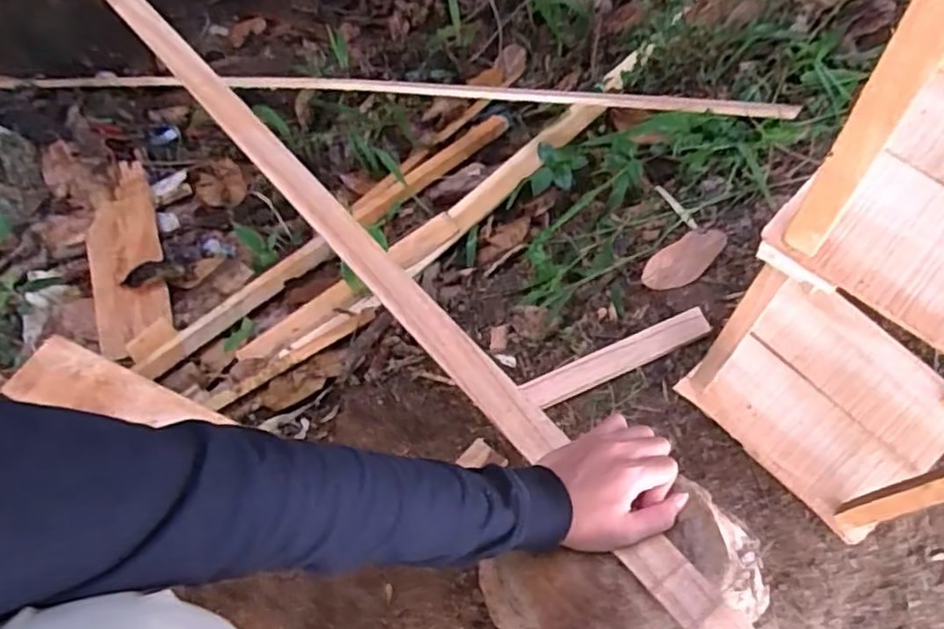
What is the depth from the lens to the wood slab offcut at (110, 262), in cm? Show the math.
Opposite edges: (118, 166), (145, 358)
True size across the view ≈ 29.8 cm
Apparent size = √((145 − 118)² + (358 − 166)²) = 194 px
Focal length ≈ 660 px
Distance = focal length × true size ÷ apparent size = 660 × 29.8 ÷ 194 = 101.4 cm
